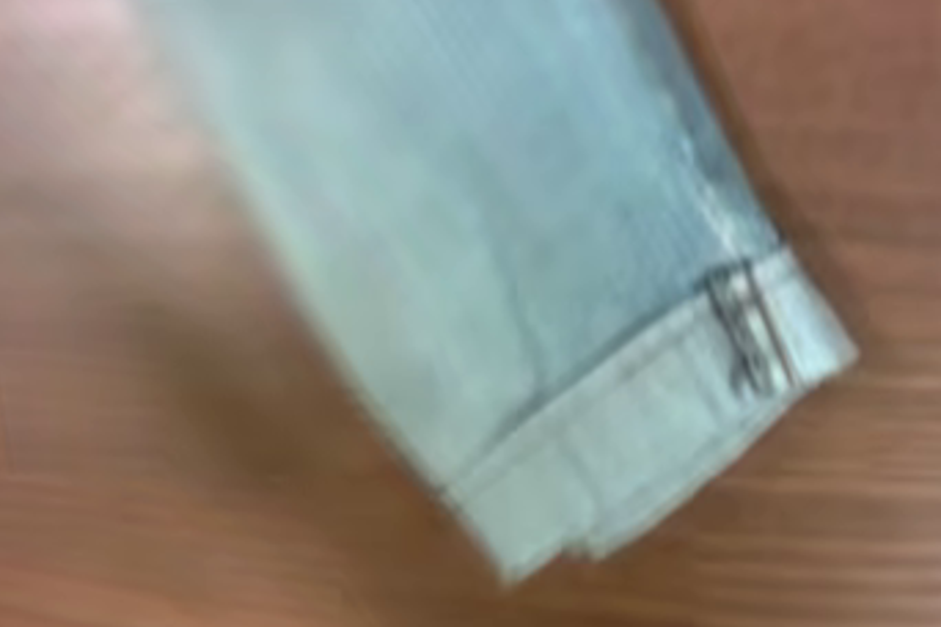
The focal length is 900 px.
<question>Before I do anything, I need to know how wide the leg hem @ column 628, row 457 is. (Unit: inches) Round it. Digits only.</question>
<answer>2</answer>
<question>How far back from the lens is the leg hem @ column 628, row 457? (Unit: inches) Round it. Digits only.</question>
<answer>11</answer>
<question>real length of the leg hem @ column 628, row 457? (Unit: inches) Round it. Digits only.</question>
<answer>5</answer>
